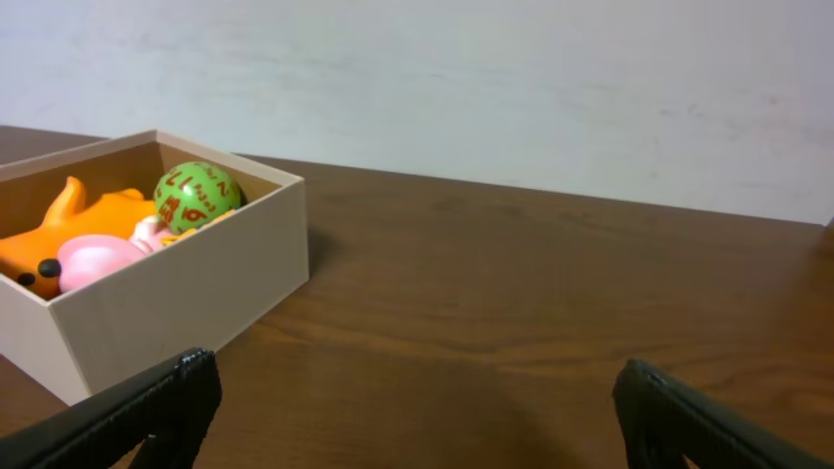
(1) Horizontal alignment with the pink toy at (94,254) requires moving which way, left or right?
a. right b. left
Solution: b. left
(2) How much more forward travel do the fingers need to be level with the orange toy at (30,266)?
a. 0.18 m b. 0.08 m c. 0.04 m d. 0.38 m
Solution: a. 0.18 m
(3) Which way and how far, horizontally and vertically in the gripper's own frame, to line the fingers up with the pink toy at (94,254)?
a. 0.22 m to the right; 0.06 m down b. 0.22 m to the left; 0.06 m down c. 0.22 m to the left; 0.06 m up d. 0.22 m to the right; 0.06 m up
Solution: b. 0.22 m to the left; 0.06 m down
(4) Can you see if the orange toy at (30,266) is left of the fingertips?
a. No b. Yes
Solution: b. Yes
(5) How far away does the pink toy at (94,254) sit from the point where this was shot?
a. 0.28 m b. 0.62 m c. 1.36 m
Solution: a. 0.28 m
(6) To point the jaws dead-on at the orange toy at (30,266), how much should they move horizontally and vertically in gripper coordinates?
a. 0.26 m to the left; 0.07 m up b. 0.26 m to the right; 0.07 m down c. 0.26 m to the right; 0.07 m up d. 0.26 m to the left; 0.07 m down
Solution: d. 0.26 m to the left; 0.07 m down
